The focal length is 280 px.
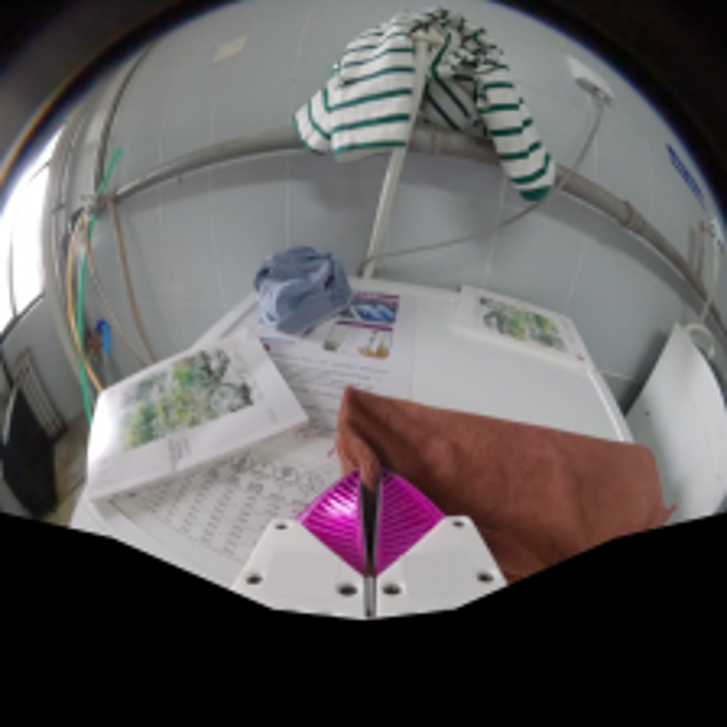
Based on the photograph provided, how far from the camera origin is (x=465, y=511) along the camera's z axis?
170mm

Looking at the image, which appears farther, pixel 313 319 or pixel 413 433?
pixel 313 319

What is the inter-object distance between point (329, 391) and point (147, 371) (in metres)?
0.226

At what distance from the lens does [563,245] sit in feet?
1.351

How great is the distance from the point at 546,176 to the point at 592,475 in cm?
36.2

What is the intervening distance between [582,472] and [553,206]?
0.462 meters

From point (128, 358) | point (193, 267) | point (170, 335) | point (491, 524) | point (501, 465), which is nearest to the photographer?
point (491, 524)

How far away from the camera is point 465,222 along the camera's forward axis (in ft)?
1.459

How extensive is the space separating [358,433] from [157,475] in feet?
0.568

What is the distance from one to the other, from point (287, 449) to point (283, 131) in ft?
1.525

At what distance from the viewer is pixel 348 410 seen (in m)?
0.226

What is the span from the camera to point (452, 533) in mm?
87

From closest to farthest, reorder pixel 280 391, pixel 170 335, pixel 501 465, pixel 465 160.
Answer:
pixel 501 465, pixel 280 391, pixel 465 160, pixel 170 335

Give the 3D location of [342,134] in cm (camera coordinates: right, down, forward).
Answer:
(-2.3, -23.9, 22.4)

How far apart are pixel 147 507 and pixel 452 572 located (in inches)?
8.89

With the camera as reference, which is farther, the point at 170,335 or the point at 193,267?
the point at 170,335

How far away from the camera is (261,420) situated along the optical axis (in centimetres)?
23.3

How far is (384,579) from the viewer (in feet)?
0.216

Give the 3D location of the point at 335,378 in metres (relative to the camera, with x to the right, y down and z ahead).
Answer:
(-0.030, 0.016, 0.298)

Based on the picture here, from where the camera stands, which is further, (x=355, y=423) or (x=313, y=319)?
(x=313, y=319)

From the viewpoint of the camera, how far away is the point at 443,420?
9.26 inches

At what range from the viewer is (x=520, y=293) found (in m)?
0.494

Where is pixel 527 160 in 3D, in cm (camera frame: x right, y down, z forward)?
(20.5, -25.4, 23.9)
